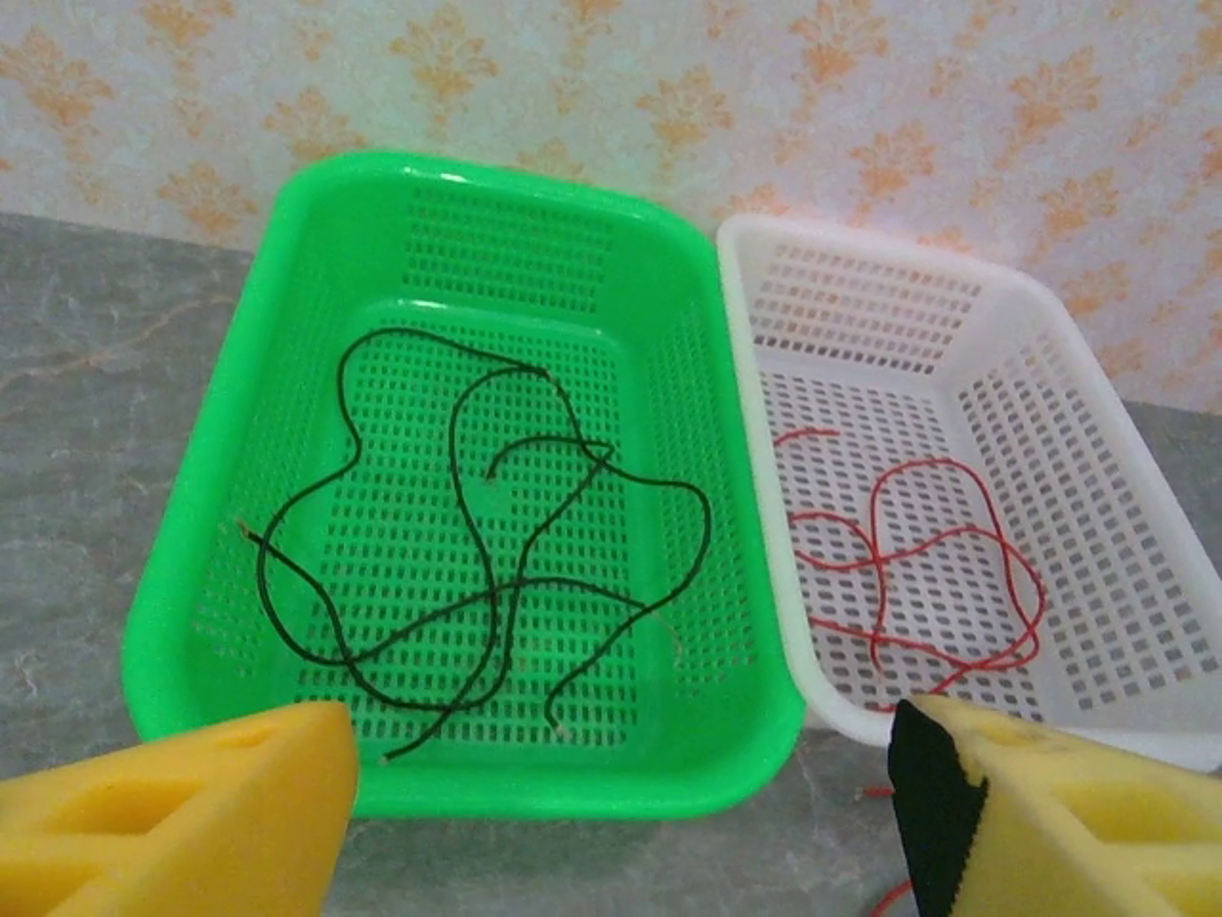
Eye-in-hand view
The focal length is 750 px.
sensor-to-green basket distance: 467mm
the green basket est. width: 257mm
